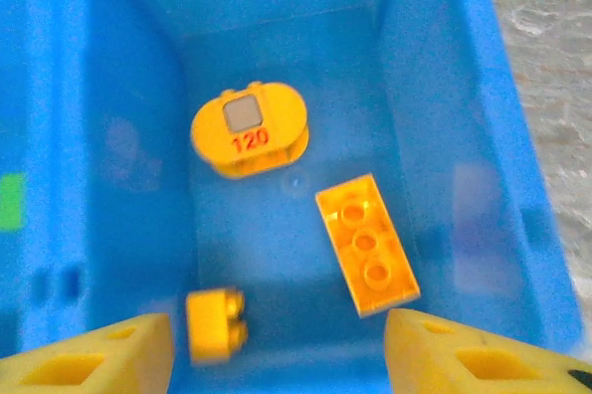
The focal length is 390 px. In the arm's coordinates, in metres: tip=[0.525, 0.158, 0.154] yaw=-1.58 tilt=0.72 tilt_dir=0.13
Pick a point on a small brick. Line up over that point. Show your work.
Small brick: pixel (216, 322)
Spot straight below the gripper: (307, 307)
Gap right in the image ≈ -0.043 m
Gap up in the image ≈ -0.005 m
Image right, in the arm's axes = (cos(yaw), sin(yaw)) = (cos(-1.58), sin(-1.58)) = (-0.009, -1.000)
Image up, in the arm's axes = (-sin(yaw), cos(yaw)) = (1.000, -0.009)
Move = gap right × image right + gap up × image up = -0.043 × (-0.009, -1.000) + (-0.005) × (1.000, -0.009) = (-0.005, 0.043) m
Target = tip + move = (0.525, 0.158) + (-0.005, 0.043) = (0.520, 0.201) m
Length of the move = √((-0.005)² + 0.043²) = 0.043 m
Lined up before the move (within 0.02 m)? 0.043 ≥ 0.02, so no
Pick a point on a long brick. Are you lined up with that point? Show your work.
Long brick: pixel (367, 243)
Spot straight below the gripper: (307, 307)
Gap right in the image ≈ 0.034 m
Gap up in the image ≈ 0.031 m
Image right, in the arm's axes = (cos(yaw), sin(yaw)) = (cos(-1.58), sin(-1.58)) = (-0.009, -1.000)
Image up, in the arm's axes = (-sin(yaw), cos(yaw)) = (1.000, -0.009)
Move = gap right × image right + gap up × image up = 0.034 × (-0.009, -1.000) + 0.031 × (1.000, -0.009) = (0.031, -0.034) m
Target = tip + move = (0.525, 0.158) + (0.031, -0.034) = (0.556, 0.124) m
Length of the move = √(0.031² + (-0.034)²) = 0.046 m
Lined up (within 0.02 m)? 0.046 ≥ 0.02, so no
